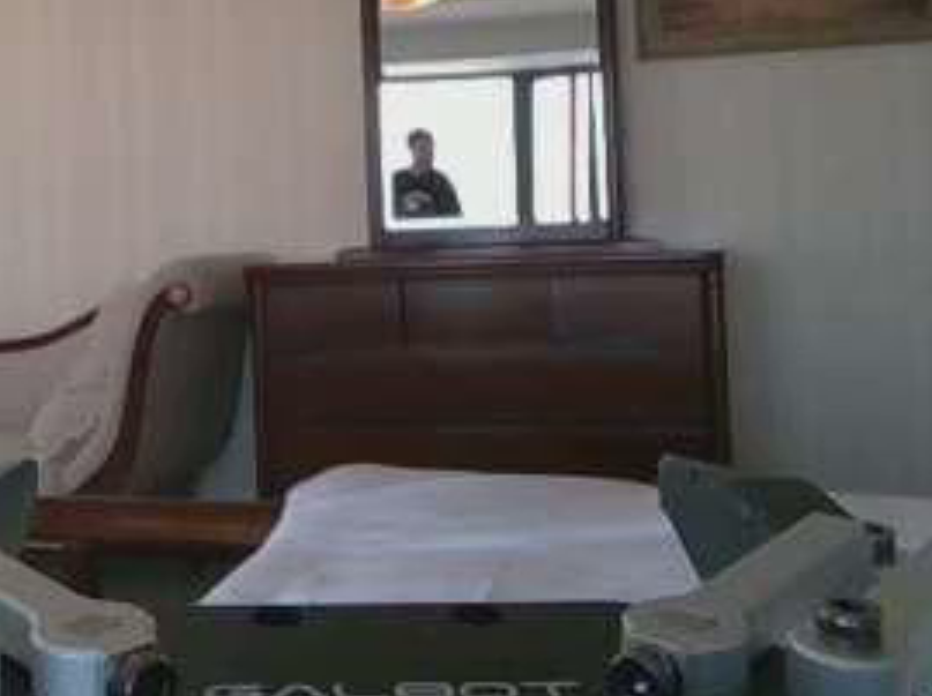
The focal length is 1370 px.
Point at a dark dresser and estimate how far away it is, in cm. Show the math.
Position in the image: (514, 361)
Edge pixels: (259, 376), (726, 354)
Apparent span = sqrt((726 - 259)^2 + (376 - 354)^2) = 468 px
Actual span: about 111.9 cm
Distance = focal length * actual span / apparent span = 1370 * 111.9 / 468 = 327.6 cm
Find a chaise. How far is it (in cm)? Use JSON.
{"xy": [119, 399], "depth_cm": 327.3}
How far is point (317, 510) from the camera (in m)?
1.667
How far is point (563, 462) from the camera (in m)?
3.201
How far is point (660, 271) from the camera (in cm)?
316.4
